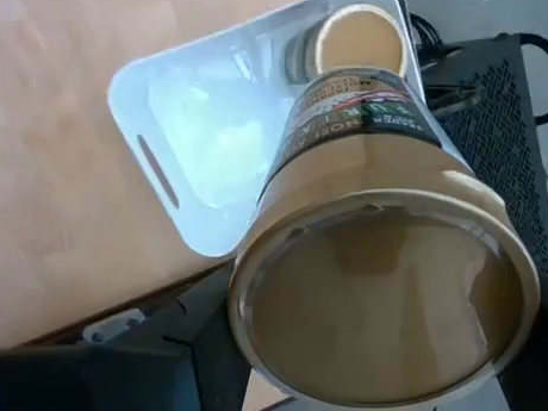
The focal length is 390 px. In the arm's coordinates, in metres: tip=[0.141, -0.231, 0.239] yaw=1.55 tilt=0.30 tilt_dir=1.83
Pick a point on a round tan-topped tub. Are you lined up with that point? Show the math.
Round tan-topped tub: pixel (377, 262)
Where the gripper would land: (361, 263)
Gap right in the image ≈ -0.011 m, ignoring height (the point only appears right of the landing spot because of the viewpoint)
Gap up in the image ≈ 0.018 m
Image right, in the arm's axes = (cos(yaw), sin(yaw)) = (cos(1.55), sin(1.55)) = (0.021, 1.000)
Image up, in the arm's axes = (-sin(yaw), cos(yaw)) = (-1.000, 0.021)
Move = gap right × image right + gap up × image up = -0.011 × (0.021, 1.000) + 0.018 × (-1.000, 0.021) = (-0.018, -0.011) m
New position = tip + move = (0.141, -0.231) + (-0.018, -0.011) = (0.123, -0.242) m
Distance to move = √((-0.018)² + (-0.011)²) = 0.021 m
Lined up (within 0.02 m)? 0.021 ≥ 0.02, so no
